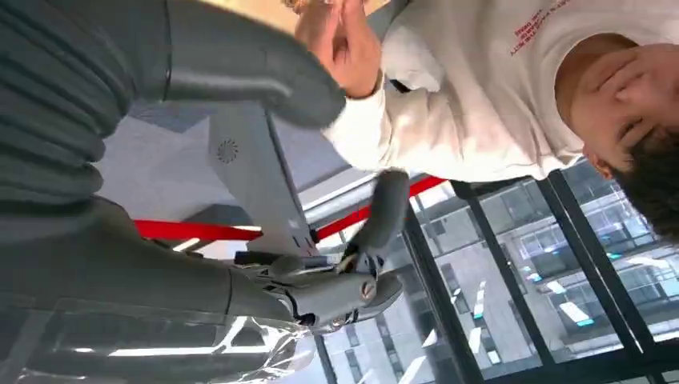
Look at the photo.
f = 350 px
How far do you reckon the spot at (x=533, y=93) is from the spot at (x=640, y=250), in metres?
2.976 metres.

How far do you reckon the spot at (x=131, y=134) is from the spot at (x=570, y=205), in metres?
3.238 metres.

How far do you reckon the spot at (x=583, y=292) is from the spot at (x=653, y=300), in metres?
0.432 metres.

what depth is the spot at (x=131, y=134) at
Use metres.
1.905 metres.

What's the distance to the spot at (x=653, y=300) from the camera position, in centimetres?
258.3 centimetres.

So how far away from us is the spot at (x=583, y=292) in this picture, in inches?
110.8 inches.

